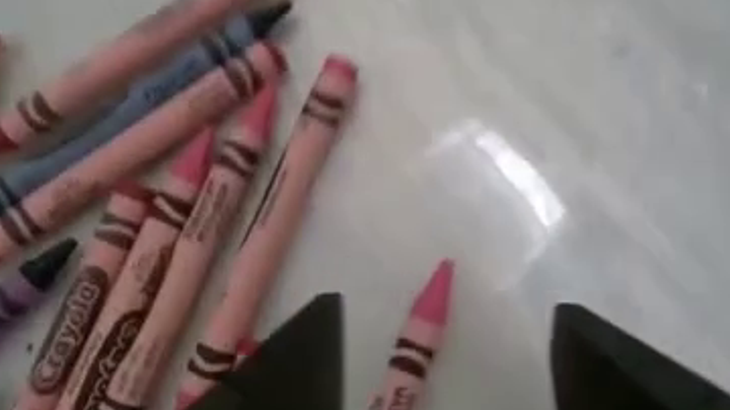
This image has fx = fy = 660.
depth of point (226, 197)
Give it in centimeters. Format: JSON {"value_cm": 14.3}
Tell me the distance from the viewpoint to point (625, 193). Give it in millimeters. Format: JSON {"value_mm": 130}
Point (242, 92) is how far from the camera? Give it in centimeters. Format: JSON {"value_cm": 14.7}
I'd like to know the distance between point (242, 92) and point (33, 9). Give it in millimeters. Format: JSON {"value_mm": 57}
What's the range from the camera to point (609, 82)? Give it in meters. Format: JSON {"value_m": 0.136}
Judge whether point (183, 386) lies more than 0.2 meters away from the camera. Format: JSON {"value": false}
